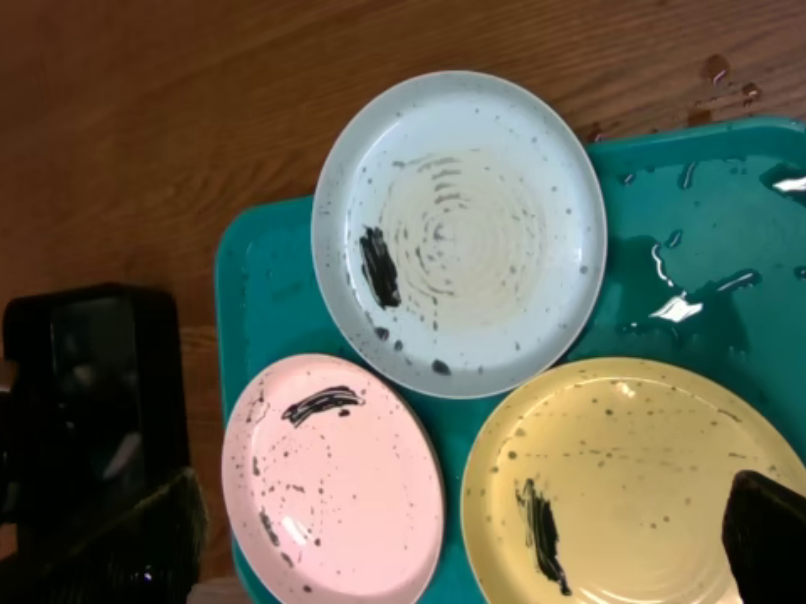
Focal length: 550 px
Compared with the yellow-green plate located at (613, 445), the jaws are further to the left in the image.
To reach the tray located at (766, 252), the yellow-green plate located at (613, 445) would have to move horizontally in the image, toward the right.
From the camera's view, relative to the white plate located at (457, 183), the tray located at (766, 252) is on the right.
The answer for where the white plate located at (457, 183) is vertically in the image relative to the yellow-green plate located at (613, 445) is up.
